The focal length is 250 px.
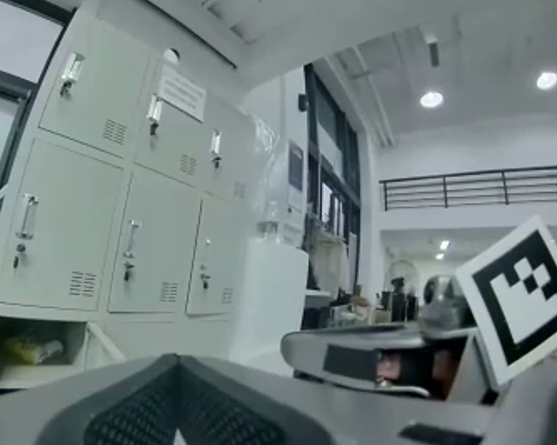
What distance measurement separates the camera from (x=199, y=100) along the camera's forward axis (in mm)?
906

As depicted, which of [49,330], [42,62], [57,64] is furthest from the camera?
[42,62]

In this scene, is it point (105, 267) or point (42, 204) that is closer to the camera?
point (42, 204)

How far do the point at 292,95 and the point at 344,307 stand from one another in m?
2.239

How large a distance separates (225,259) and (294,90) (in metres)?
2.468

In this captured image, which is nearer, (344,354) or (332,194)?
(344,354)

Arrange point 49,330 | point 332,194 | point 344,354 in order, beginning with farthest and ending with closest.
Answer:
point 332,194
point 49,330
point 344,354

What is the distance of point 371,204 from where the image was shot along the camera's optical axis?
6.054 meters

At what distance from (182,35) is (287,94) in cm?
141.0

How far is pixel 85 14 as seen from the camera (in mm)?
501

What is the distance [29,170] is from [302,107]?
9.447 ft

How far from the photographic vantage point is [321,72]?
463.6 cm

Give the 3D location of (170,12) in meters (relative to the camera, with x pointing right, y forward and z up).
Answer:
(-0.571, 1.297, 1.414)

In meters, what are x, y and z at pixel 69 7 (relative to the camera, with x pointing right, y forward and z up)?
(-1.126, 0.923, 1.417)

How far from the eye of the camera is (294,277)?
1.373m

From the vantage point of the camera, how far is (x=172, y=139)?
0.782 metres

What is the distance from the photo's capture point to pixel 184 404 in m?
0.088

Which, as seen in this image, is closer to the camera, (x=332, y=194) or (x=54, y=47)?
(x=54, y=47)

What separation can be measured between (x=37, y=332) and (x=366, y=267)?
232.14 inches

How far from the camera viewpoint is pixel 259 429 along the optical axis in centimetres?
6.4

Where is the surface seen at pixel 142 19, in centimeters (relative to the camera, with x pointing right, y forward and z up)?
(-70.6, 116.2, 129.2)

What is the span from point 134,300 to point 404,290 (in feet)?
19.698

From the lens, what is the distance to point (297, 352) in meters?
0.173
